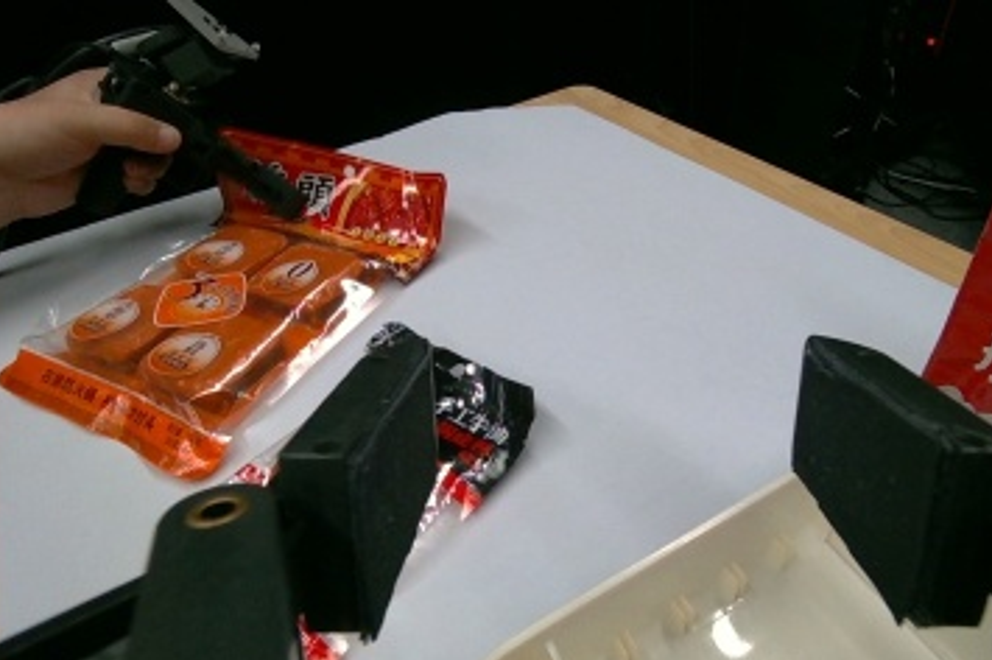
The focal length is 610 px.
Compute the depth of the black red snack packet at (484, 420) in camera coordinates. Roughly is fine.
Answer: 306mm
